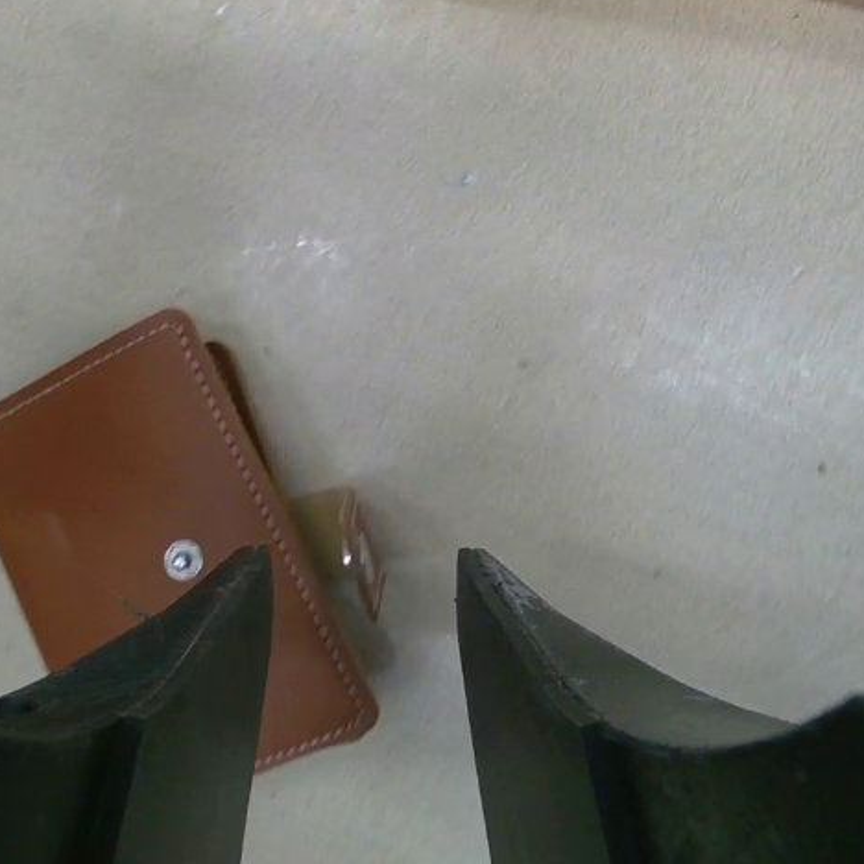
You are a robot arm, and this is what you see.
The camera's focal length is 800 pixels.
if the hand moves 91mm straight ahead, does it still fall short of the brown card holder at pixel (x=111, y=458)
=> Nope.
